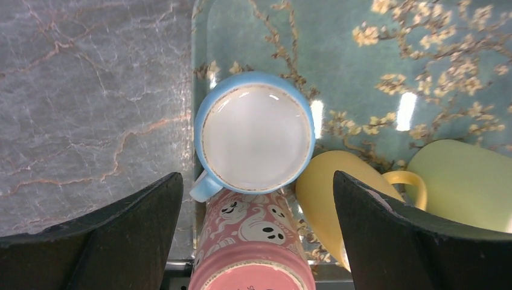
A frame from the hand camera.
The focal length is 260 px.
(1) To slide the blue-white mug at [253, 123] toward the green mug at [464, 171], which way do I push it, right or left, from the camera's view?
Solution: right
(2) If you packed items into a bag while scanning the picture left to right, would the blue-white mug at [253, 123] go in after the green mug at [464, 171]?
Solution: no
